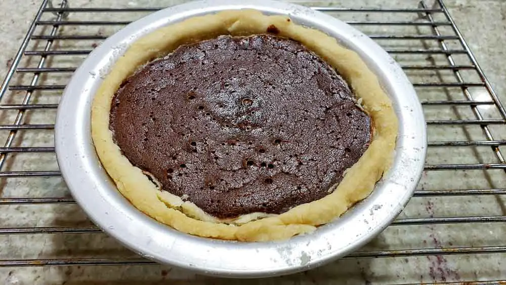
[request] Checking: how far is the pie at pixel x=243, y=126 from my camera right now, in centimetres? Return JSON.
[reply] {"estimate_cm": 36.5}
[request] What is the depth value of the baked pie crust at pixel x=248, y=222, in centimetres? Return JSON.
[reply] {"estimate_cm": 32.7}
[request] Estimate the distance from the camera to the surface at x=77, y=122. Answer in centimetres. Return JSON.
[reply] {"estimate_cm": 36.2}
